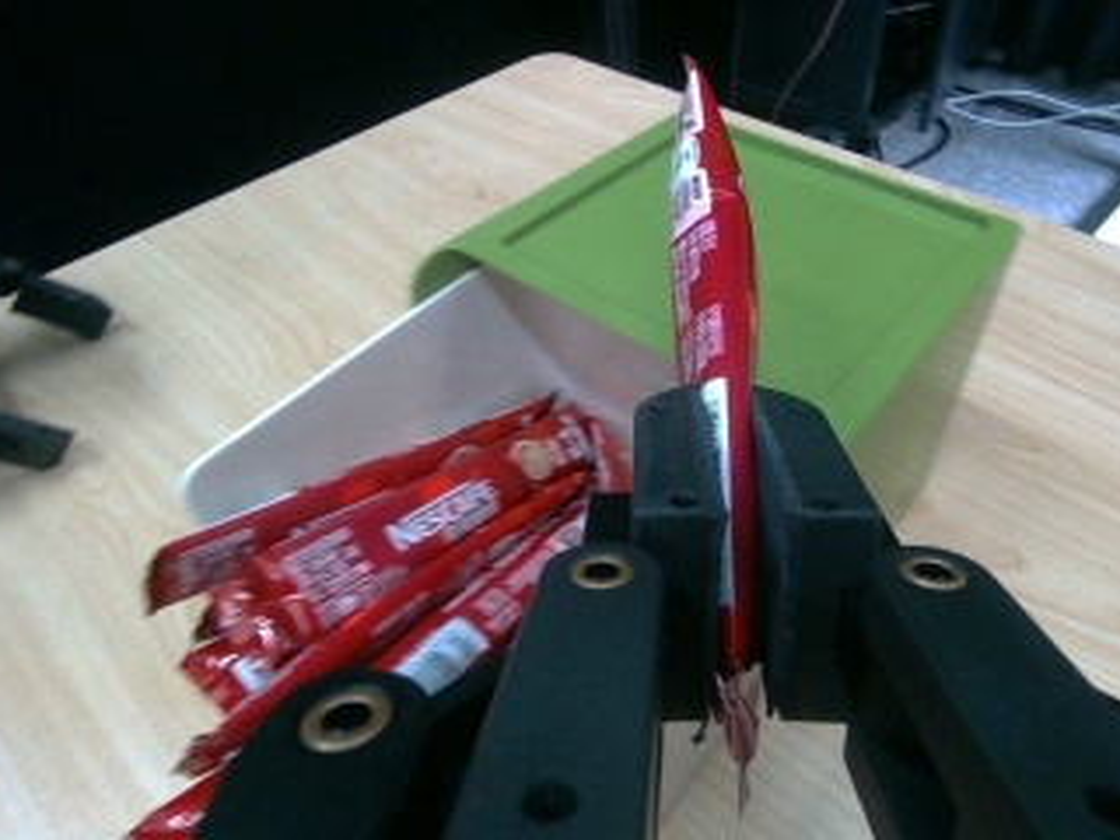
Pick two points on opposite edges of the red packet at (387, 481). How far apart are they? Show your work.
Physical size ≈ 13.3 cm
Endpoints: (149, 583), (542, 415)
Size in pixels = √((542 - 149)² + (583 - 415)²) = 427 px
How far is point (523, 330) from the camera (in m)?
0.276
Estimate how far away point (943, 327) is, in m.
0.207
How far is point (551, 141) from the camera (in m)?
0.561
